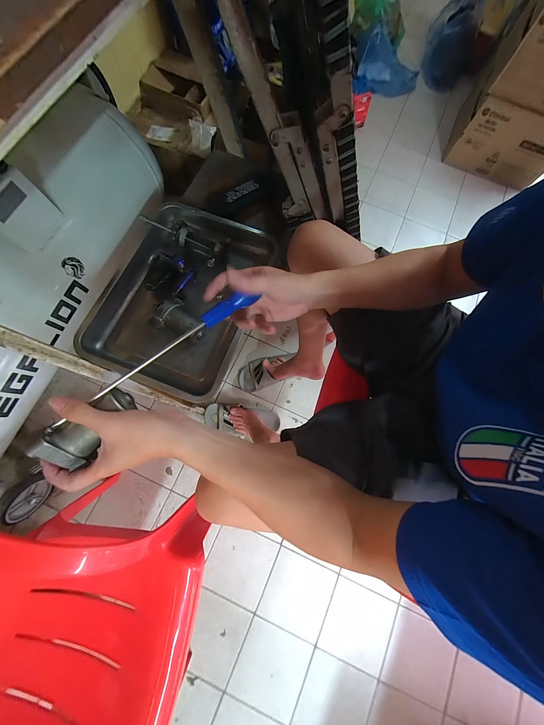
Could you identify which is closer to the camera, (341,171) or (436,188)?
(341,171)

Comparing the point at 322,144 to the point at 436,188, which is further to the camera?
the point at 436,188

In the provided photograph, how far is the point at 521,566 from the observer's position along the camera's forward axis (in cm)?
15.4

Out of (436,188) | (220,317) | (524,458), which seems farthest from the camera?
(436,188)

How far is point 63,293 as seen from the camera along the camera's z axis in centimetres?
60.5

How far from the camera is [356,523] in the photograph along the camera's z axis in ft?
0.853

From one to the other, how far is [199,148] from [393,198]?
0.858 m

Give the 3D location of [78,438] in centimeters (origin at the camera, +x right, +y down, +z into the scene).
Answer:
(-21.0, 8.2, 26.6)

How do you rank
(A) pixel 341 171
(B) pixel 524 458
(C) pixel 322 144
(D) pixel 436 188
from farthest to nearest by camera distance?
(D) pixel 436 188
(A) pixel 341 171
(C) pixel 322 144
(B) pixel 524 458

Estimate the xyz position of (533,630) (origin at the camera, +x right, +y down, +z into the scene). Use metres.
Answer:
(0.149, 0.152, 0.139)

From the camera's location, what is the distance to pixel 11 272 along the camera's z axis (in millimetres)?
512

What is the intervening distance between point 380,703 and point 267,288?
1161mm

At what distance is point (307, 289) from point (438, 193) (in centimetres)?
118.7

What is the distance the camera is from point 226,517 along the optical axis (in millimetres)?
314

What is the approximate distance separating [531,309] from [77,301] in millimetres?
905

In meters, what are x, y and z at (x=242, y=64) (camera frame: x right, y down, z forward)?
(-0.034, -0.341, 0.280)

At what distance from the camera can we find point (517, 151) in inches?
38.17

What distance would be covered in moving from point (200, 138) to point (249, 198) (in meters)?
0.673

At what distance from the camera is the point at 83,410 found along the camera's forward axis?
0.826 ft

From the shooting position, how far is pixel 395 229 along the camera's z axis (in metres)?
1.067

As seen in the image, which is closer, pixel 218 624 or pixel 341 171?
pixel 341 171

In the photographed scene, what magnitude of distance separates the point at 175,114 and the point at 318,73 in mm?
588

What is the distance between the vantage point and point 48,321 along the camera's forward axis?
58.8 centimetres
